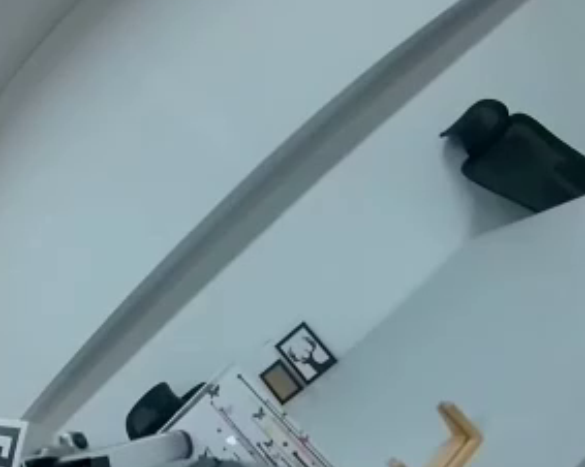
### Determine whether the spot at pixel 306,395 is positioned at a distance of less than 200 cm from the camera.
yes

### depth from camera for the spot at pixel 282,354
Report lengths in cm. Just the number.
111.1

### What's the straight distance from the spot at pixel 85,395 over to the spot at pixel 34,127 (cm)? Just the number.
135.1

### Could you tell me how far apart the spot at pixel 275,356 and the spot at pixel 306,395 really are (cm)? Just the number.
20.1

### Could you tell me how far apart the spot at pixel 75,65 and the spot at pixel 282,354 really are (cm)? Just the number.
164.7

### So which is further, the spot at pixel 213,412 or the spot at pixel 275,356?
spot at pixel 275,356

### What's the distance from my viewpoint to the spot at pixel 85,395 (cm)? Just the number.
111.6

